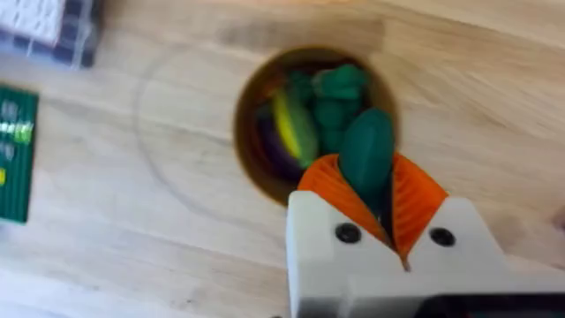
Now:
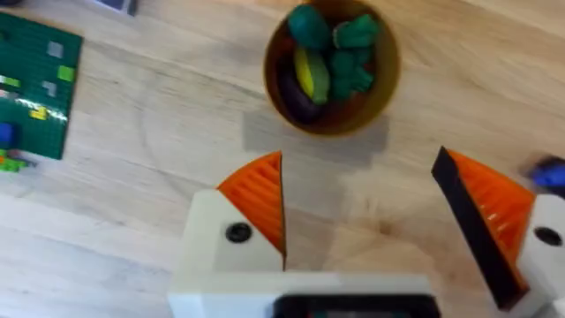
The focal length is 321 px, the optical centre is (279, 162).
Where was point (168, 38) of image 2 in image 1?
[131, 88]
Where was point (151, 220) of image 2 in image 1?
[127, 287]
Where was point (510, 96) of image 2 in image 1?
[534, 132]
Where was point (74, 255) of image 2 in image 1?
out of view
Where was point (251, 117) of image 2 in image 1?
[233, 171]
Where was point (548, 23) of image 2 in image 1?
out of view
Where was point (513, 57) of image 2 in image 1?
[536, 87]
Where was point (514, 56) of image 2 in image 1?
[537, 85]
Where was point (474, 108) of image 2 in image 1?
[490, 148]
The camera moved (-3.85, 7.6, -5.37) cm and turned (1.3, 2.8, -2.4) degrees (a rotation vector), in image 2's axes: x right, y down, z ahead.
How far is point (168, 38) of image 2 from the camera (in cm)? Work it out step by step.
Match in image 1: (131, 88)
Lens distortion: small
Without the rotation = (131, 88) rotated by (-1.3, -2.8, 2.4) degrees = (116, 87)
Shift in x = 116 - 168 = -52 px
Pixels from centre = 116 - 279 = -163 px
Depth = (focal length · move right - pixels from centre · move ahead) / shift = (321 · (-3.85) - (-163) · (-5.37)) / (-52) = (-1235.85 - 875.31) / (-52) = -2111.16 / (-52) = 40.6 cm
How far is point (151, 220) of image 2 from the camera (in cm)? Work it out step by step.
Match in image 1: (127, 287)
Lens distortion: small
Without the rotation = (127, 287) rotated by (-1.3, -2.8, 2.4) degrees = (100, 292)
Shift in y = 292 - 220 = 72 px
Pixels from centre = 292 - 162 = 130 px
Depth = (focal length · move down - pixels from centre · move ahead) / shift = (321 · 7.6 - 130 · (-5.37)) / 72 = (2439.6 - (-698.1)) / 72 = 3137.7 / 72 = 43.6 cm
